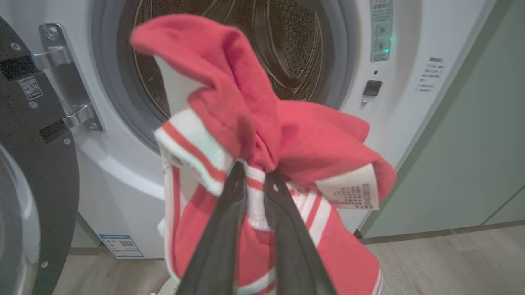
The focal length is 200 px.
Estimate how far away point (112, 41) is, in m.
0.224
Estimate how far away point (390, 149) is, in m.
0.331
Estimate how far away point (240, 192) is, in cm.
7.9
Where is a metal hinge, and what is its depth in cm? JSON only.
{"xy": [55, 60], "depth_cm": 21.5}
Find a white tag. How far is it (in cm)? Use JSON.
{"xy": [349, 189], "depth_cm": 9.6}
